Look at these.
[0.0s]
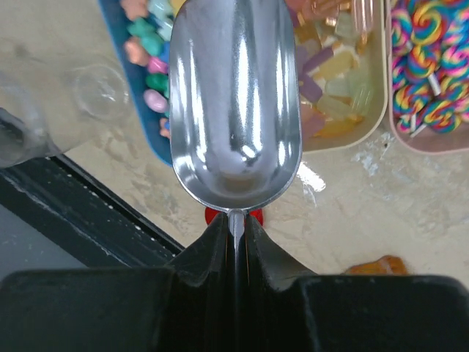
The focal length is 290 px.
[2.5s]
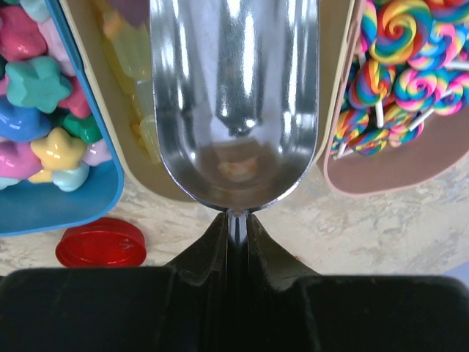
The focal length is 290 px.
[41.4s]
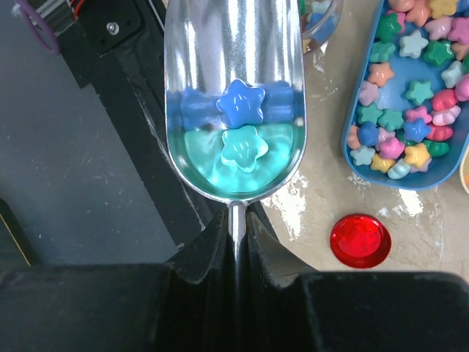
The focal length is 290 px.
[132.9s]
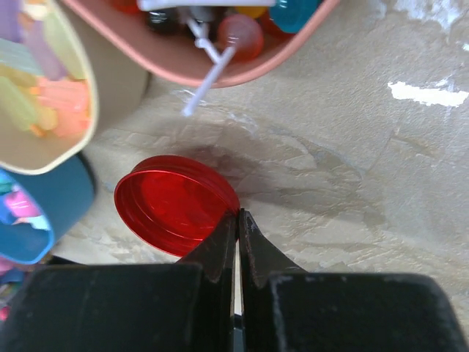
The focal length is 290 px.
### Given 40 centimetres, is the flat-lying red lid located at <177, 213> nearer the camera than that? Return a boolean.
True

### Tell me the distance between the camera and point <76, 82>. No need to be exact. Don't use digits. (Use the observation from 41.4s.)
Thirty-six centimetres.

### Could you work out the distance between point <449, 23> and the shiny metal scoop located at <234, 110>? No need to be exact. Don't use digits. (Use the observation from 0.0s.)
Eighteen centimetres.

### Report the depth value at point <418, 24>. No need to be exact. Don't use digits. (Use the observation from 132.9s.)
Ten centimetres.

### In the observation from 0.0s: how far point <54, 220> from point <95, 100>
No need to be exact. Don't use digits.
Eighteen centimetres.

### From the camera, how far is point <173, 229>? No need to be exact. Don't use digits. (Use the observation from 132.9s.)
Sixteen centimetres.

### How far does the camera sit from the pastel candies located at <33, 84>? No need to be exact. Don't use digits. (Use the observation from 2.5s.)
Eleven centimetres.

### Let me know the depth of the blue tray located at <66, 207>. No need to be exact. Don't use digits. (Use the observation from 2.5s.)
Sixteen centimetres.

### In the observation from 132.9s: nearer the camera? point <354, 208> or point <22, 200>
Point <354, 208>.

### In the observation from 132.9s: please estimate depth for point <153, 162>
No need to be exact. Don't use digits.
Thirteen centimetres.

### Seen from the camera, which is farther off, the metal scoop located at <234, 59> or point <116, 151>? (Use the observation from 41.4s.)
Point <116, 151>.

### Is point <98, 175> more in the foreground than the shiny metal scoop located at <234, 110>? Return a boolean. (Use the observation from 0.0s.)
False

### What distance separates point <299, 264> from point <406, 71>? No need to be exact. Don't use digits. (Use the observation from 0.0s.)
Twenty centimetres.

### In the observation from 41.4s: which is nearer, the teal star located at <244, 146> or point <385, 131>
The teal star located at <244, 146>.

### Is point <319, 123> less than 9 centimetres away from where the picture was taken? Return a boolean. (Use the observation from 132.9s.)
False

